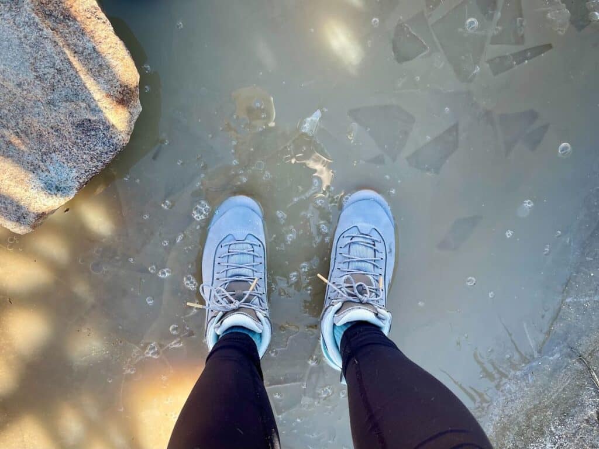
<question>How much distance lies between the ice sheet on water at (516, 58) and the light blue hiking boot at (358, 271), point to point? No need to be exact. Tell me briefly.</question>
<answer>About 39 centimetres, straight-line.</answer>
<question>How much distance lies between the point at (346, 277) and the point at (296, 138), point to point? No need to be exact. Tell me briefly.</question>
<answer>About 22 centimetres, straight-line.</answer>
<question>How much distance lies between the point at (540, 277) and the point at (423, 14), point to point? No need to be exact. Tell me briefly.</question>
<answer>About 44 centimetres, straight-line.</answer>
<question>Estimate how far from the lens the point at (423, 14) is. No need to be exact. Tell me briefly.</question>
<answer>Maybe 69 centimetres.</answer>
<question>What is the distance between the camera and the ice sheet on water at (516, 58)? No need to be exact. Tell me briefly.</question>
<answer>It's roughly 70 centimetres from the lens.</answer>
